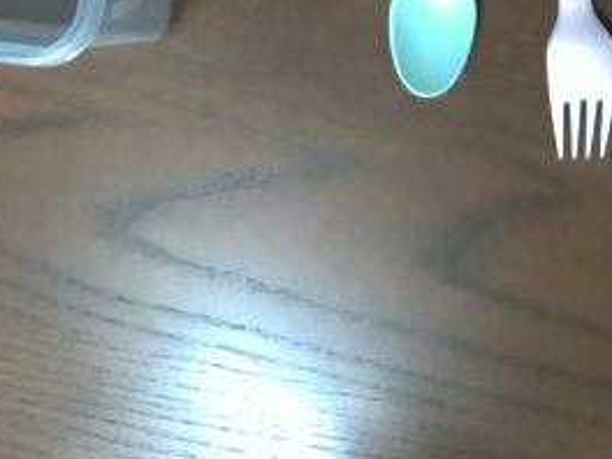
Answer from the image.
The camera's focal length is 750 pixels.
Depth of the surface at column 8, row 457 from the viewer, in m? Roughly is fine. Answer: 0.36 m.
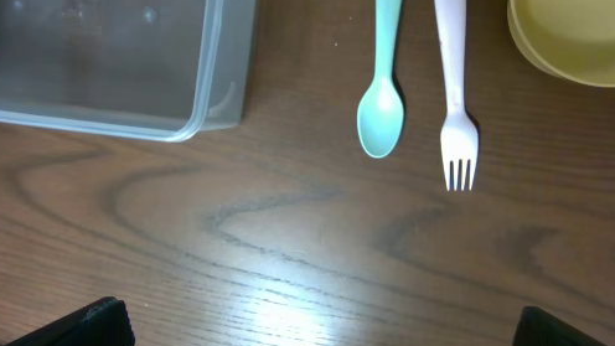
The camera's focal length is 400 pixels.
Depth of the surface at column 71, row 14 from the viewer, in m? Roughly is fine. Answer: 0.34 m.
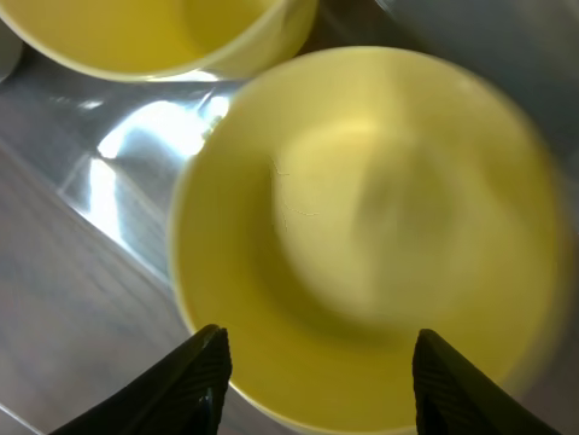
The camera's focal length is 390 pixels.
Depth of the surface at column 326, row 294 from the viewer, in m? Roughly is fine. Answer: 0.18 m.
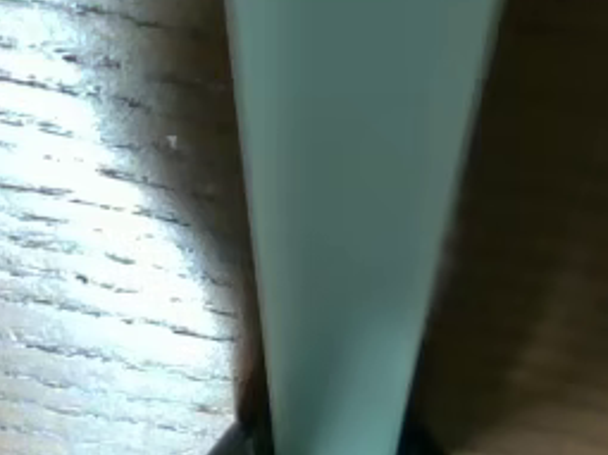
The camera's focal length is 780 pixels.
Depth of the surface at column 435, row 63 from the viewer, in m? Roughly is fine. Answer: 0.07 m.
